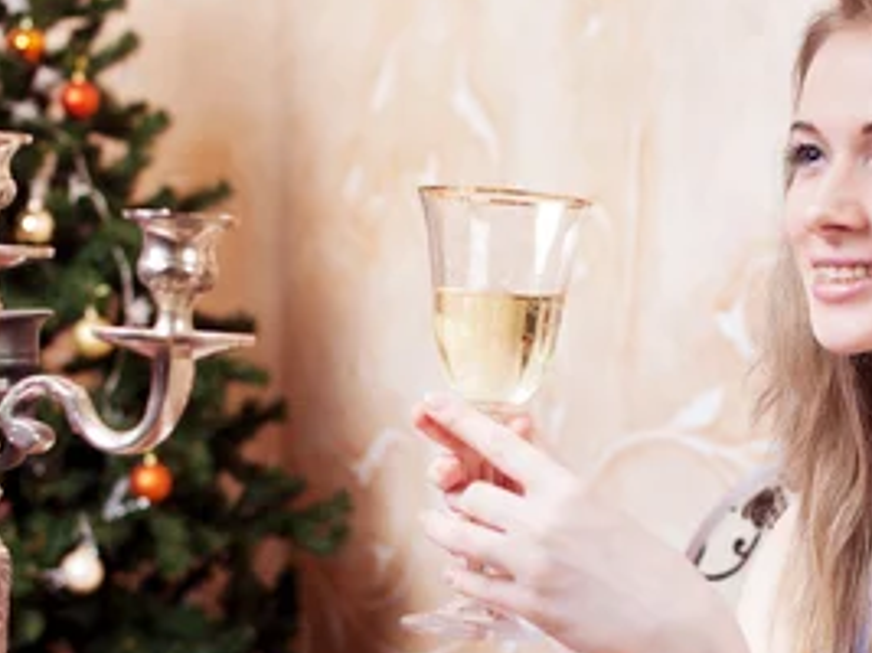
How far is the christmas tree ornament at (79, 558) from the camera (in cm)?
392.0
